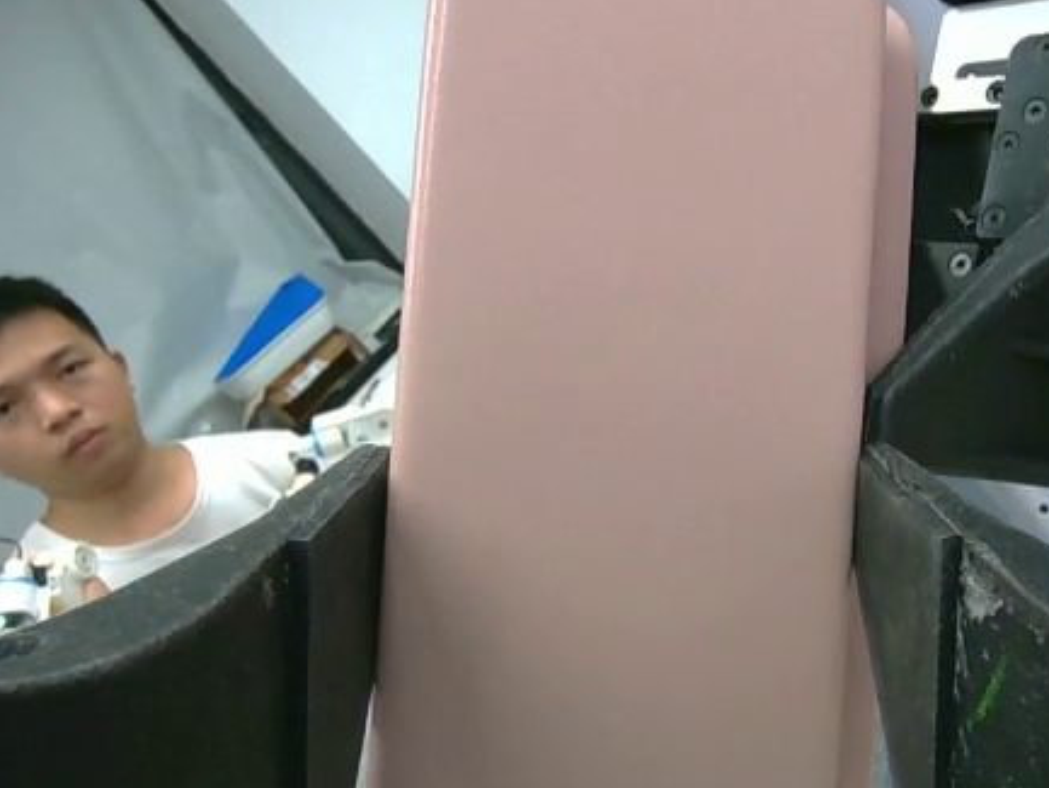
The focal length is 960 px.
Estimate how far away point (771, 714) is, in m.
0.124
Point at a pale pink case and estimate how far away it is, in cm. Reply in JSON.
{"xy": [621, 733], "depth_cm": 12.1}
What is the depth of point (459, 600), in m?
0.118
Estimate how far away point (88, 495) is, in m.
1.012
